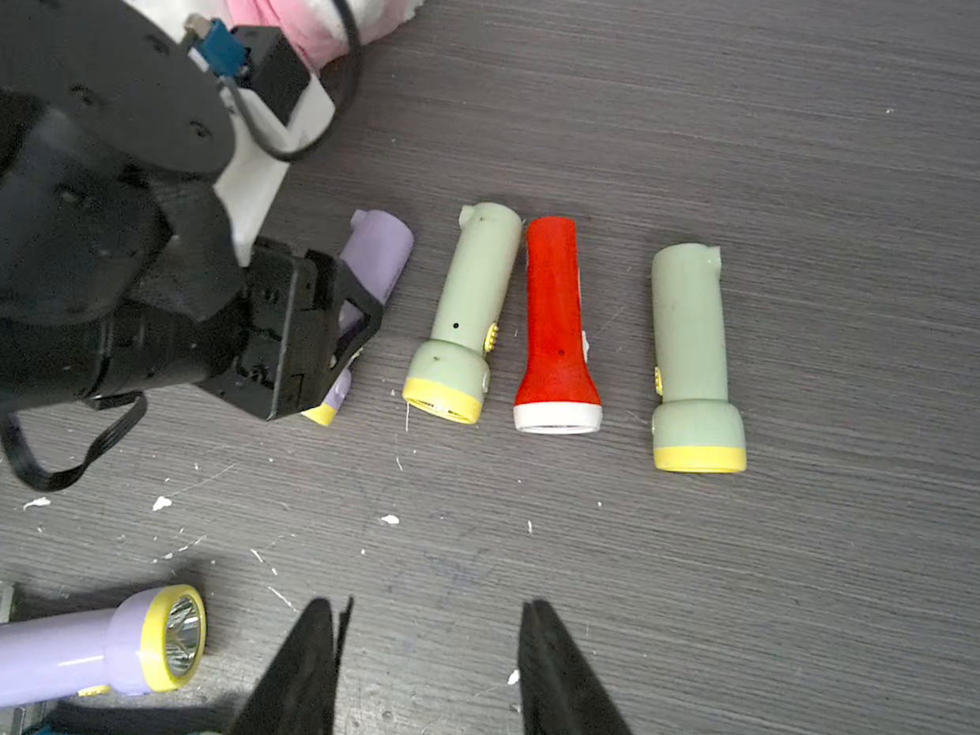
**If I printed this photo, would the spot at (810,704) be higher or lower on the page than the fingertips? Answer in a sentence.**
In the photo, the spot at (810,704) appears lower than the fingertips.

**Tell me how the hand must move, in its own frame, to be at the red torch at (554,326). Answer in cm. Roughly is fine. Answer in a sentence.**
The hand-frame displacement from the fingertips to the red torch at (554,326) is 6cm to the right, 4cm down and 20cm forward.

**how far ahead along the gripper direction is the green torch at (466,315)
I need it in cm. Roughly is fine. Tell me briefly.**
Estimated 20cm.

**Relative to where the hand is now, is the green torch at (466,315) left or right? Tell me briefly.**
Should be right.

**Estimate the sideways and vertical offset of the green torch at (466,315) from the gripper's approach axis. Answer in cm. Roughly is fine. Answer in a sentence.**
It's 1cm to the right and 4cm down in the gripper's frame.

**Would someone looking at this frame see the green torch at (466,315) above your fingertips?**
Yes.

